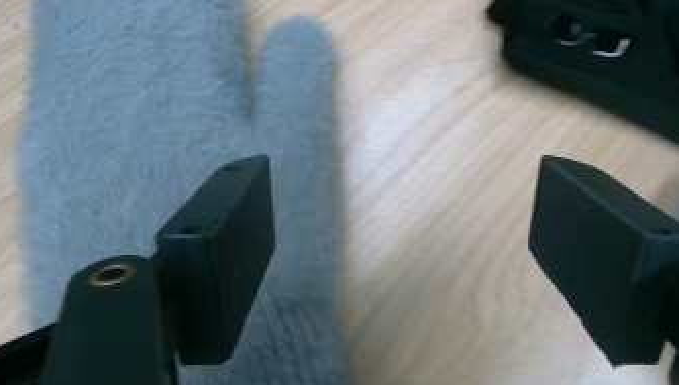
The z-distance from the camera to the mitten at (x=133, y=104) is 18 cm.
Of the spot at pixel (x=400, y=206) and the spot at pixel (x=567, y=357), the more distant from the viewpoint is the spot at pixel (x=400, y=206).
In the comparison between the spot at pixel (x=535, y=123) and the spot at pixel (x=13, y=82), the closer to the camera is the spot at pixel (x=535, y=123).
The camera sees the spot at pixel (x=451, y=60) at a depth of 18 cm.
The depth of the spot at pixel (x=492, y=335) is 14 cm.
